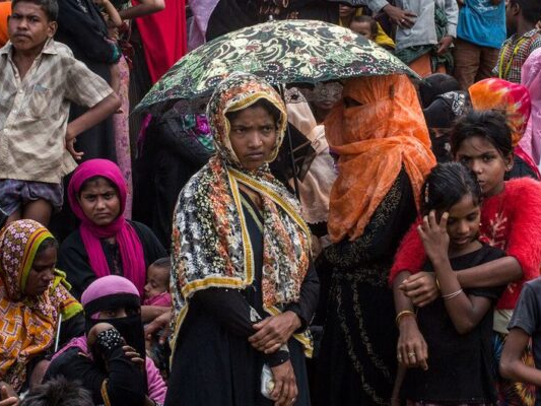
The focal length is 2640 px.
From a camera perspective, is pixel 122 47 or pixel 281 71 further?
pixel 122 47

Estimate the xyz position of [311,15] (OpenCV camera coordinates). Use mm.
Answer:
(311, -1435, 20218)

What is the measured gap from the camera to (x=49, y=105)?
16.0m

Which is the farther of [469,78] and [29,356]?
[469,78]

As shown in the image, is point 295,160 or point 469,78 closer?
point 295,160

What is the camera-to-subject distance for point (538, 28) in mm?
20700

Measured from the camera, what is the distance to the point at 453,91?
1634 centimetres

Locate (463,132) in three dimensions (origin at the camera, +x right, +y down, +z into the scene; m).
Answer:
(0.91, -0.33, 12.51)

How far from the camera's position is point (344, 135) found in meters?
13.1

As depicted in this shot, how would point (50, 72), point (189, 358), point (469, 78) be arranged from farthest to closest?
point (469, 78) > point (50, 72) > point (189, 358)

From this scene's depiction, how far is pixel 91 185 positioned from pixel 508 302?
4043 millimetres

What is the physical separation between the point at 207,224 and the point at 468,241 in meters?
1.44

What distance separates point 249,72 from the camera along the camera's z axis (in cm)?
1233

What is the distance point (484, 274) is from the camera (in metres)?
11.6

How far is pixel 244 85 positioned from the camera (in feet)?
36.9

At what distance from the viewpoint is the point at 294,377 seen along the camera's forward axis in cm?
1108

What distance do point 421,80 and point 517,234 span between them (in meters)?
1.54

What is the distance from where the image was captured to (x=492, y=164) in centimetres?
1226

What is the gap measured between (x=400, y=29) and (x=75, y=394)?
11633 mm

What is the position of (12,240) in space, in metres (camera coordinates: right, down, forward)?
(-1.32, 0.19, 13.54)

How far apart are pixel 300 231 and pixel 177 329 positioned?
0.78 m

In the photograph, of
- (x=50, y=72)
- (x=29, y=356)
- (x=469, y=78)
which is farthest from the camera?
(x=469, y=78)

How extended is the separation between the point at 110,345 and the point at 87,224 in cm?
325
